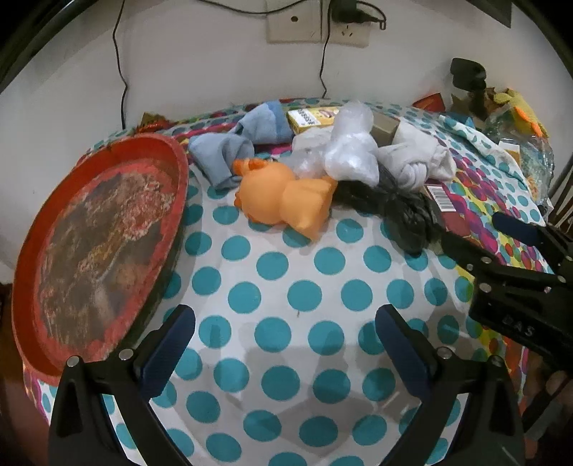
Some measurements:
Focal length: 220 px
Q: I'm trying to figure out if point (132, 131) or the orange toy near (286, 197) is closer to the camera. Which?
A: orange toy near (286, 197)
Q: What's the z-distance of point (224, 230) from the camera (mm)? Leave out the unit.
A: 185
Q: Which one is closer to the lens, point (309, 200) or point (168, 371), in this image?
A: point (168, 371)
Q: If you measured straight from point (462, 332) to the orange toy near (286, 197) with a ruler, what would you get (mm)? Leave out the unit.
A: 180
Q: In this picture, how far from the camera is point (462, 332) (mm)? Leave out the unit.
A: 126
